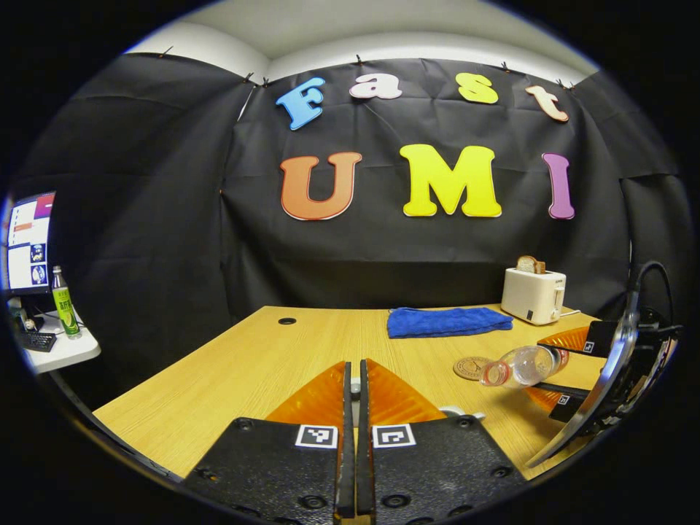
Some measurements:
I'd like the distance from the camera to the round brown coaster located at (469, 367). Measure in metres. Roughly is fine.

Approx. 0.35 m

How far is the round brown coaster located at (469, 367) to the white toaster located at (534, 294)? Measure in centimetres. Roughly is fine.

Approx. 34 cm

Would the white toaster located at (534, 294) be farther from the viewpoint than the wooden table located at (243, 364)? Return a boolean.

True

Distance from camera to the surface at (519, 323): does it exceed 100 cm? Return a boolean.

False

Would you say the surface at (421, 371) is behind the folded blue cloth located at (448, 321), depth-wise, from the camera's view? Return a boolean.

False

